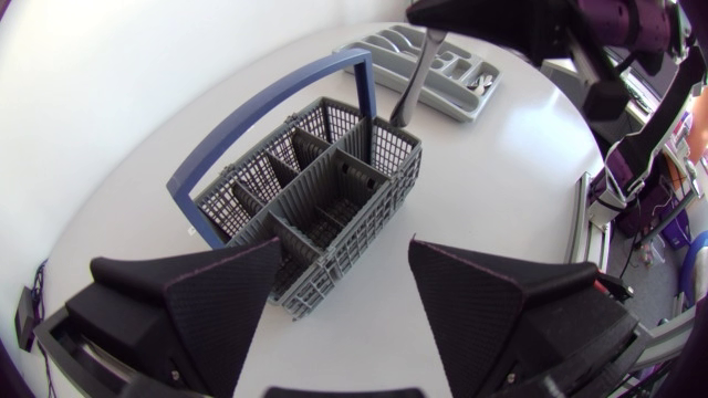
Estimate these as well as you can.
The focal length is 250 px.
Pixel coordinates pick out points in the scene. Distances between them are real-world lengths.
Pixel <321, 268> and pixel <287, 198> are 8.2 cm apart.
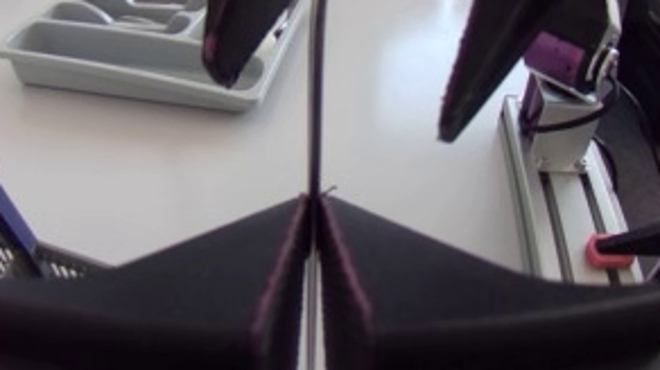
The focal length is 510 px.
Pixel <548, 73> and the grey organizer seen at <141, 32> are 46.0 cm apart.
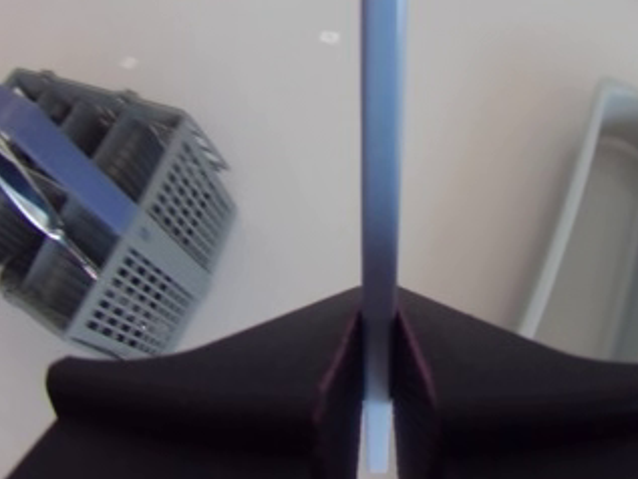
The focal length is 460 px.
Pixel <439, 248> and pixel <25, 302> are 28.1 cm apart.
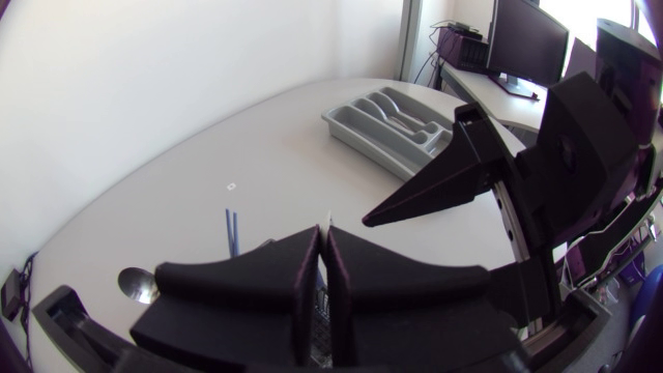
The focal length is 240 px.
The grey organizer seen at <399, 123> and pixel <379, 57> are 65.3 cm apart.
